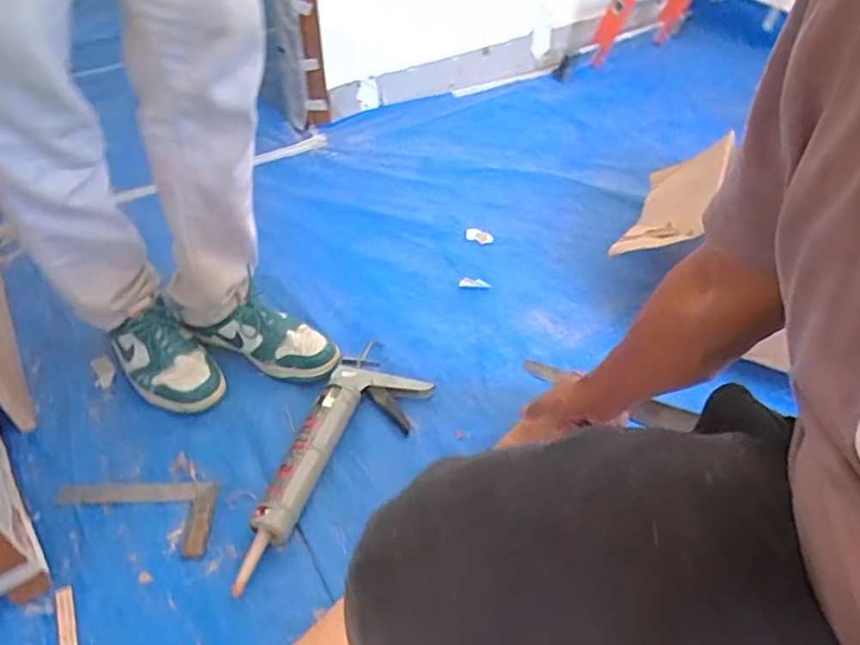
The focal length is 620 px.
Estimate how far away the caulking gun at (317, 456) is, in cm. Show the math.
Endpoints: (377, 343), (231, 592)
Real span ≈ 38.4 cm
Span in pixels = √((377 - 231)² + (592 - 343)²) = 289 px
Distance = focal length × real span / span in pixels = 620 × 38.4 / 289 = 82.4 cm
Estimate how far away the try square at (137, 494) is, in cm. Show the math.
Endpoints: (57, 501), (216, 501)
Real span ≈ 20.0 cm
Span in pixels = 216 - 57 = 159 px
Distance = focal length × real span / span in pixels = 620 × 20.0 / 159 = 78.0 cm
